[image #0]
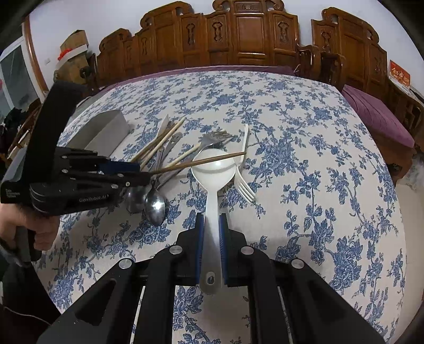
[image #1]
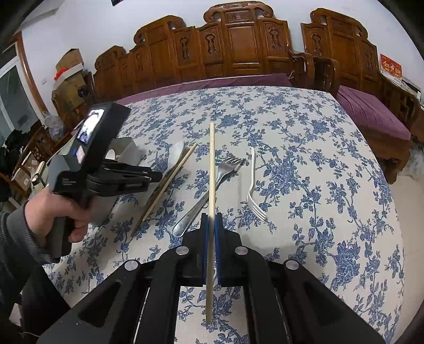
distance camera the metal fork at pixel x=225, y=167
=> 282 millimetres
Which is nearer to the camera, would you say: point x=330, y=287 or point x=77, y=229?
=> point x=330, y=287
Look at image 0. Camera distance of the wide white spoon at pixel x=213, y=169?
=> 198 millimetres
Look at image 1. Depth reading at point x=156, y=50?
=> 1050 millimetres
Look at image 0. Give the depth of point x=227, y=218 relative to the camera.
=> 174 millimetres
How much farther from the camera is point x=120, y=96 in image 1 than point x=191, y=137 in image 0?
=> 1158 millimetres
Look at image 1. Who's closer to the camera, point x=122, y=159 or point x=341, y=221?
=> point x=341, y=221
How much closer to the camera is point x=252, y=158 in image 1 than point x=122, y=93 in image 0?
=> 289 millimetres
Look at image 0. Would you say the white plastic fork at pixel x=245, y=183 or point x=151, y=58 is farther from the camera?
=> point x=151, y=58
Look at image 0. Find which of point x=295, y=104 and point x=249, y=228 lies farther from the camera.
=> point x=295, y=104
